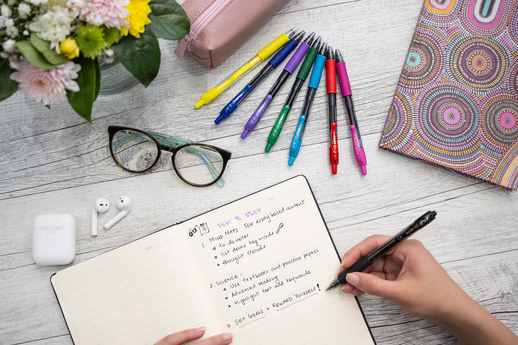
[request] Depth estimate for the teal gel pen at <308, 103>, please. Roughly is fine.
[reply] 16in or so.
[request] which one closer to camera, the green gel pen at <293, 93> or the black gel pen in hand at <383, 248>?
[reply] The black gel pen in hand is closest.
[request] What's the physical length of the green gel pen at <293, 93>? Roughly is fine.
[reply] Probably 5in.
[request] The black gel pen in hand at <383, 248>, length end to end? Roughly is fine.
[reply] It's about 5in long.
